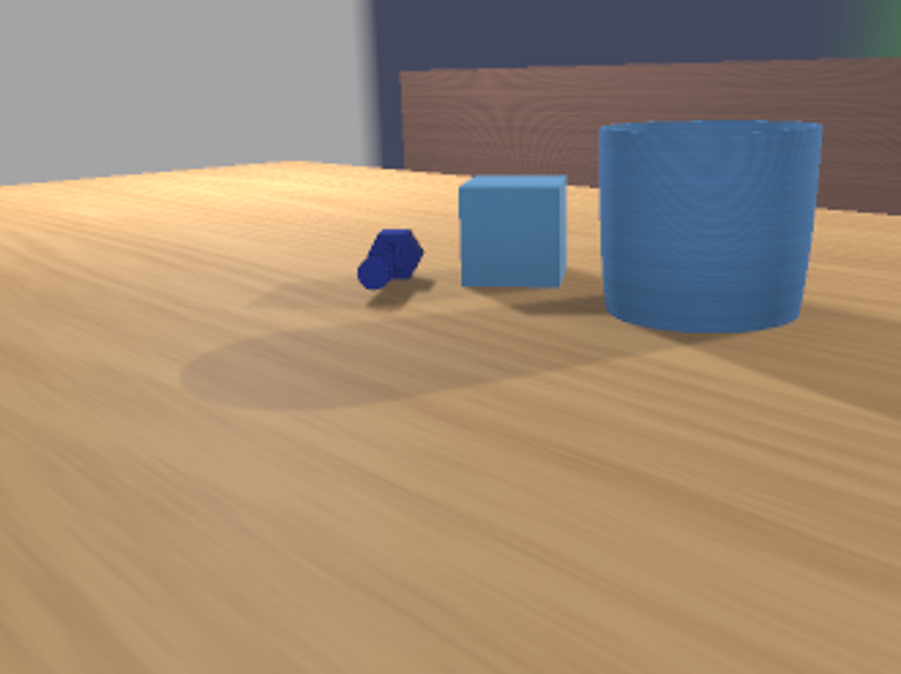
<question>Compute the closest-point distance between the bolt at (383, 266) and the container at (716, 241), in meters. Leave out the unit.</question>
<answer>0.101</answer>
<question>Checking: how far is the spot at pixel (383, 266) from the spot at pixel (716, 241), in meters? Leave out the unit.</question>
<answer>0.160</answer>
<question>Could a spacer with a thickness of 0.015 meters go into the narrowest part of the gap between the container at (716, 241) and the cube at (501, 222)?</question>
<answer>yes</answer>
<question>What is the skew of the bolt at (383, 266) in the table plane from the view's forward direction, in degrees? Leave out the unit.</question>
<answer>10</answer>
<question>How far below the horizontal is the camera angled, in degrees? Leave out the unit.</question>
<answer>15</answer>
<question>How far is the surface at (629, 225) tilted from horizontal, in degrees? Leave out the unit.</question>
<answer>88</answer>
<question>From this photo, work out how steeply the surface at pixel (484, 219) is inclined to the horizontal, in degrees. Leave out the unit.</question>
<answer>90</answer>
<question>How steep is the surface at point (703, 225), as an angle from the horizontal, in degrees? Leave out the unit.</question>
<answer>88</answer>
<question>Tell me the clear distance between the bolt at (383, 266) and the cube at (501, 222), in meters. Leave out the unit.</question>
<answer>0.024</answer>
